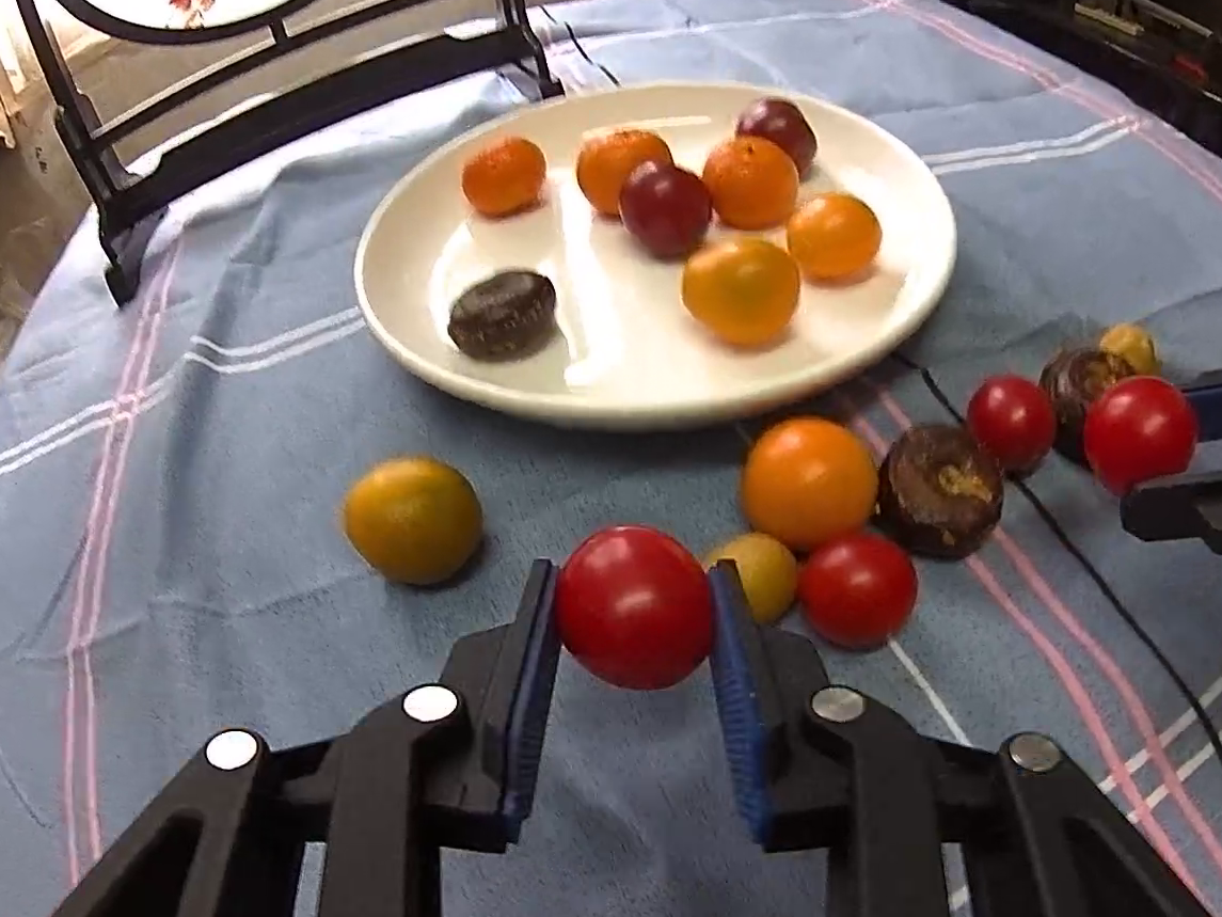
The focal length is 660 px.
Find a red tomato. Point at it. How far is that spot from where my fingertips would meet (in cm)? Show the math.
Where the fingertips would meet: at (630, 591), depth ≈ 13.1 cm
Red tomato: at (631, 591), depth ≈ 10.6 cm
Ahead = object depth - fingertip depth = 10.6 - 13.1 = -2.5 cm
Right of the fingertips ≈ 0.0 cm
Down from the fingertips ≈ -0.6 cm
Distance = sqrt(ahead^2 + right^2 + down^2) = sqrt((-2.5)^2 + 0.0^2 + (-0.6)^2) = 2.6 cm
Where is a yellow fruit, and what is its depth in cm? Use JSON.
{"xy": [412, 515], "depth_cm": 17.7}
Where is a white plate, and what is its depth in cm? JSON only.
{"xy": [631, 360], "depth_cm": 23.9}
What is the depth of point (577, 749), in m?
0.154
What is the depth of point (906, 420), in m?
0.214
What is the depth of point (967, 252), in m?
0.265
